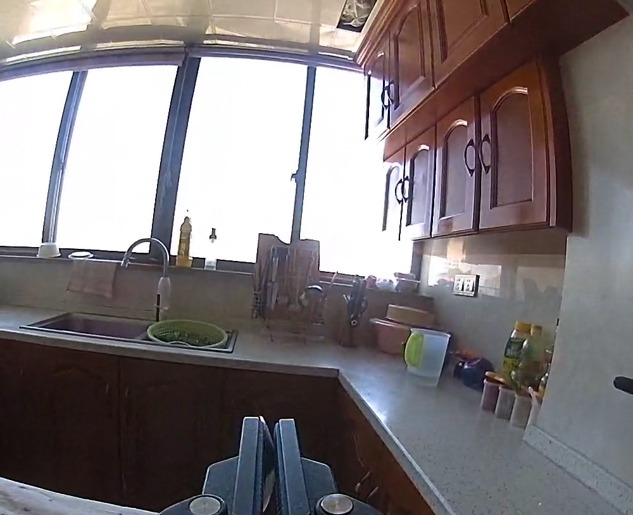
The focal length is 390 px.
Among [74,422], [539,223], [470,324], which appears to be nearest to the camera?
[539,223]

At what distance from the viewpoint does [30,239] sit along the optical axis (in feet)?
5.581

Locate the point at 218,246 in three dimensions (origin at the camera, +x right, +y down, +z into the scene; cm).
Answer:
(-46.8, -5.8, 185.1)

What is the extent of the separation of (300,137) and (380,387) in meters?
1.387

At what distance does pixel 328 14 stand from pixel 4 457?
232.9 cm

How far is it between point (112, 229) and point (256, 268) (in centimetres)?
84.2

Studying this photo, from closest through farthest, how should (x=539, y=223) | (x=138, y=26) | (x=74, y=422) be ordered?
(x=539, y=223) → (x=74, y=422) → (x=138, y=26)

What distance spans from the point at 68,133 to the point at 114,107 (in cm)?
29.0

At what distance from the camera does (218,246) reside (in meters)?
1.851

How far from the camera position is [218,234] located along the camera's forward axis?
1.858 metres

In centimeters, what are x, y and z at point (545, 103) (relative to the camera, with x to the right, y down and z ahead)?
(52.0, -36.6, 72.2)

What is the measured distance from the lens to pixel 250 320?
165.1 cm

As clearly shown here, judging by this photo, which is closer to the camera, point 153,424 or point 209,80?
point 153,424

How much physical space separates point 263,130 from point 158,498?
1744 millimetres

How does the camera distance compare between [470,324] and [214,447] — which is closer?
[214,447]

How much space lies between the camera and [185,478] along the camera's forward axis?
1.099m

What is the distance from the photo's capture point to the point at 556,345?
70.0 cm

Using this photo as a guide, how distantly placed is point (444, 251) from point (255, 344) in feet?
3.231

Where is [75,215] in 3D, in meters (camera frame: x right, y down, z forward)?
(-1.245, -0.273, 1.768)

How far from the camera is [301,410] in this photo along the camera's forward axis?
3.823 ft

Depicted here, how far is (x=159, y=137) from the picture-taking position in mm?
1860

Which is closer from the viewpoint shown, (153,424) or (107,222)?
(153,424)

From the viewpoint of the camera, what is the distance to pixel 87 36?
5.542 ft
